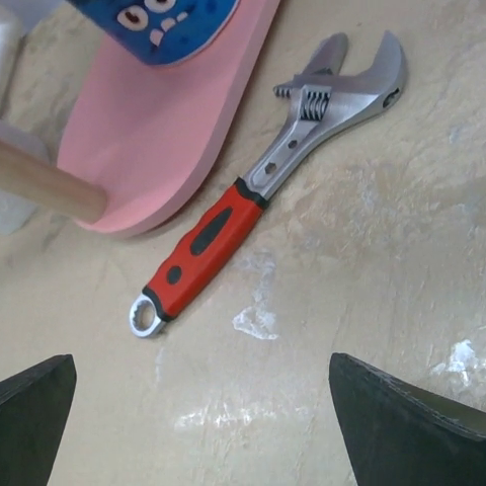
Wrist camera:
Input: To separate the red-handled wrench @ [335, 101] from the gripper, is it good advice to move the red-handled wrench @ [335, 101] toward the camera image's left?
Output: no
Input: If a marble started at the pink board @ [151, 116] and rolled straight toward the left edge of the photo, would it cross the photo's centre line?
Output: no
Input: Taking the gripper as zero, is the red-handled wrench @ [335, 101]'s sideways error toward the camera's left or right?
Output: right
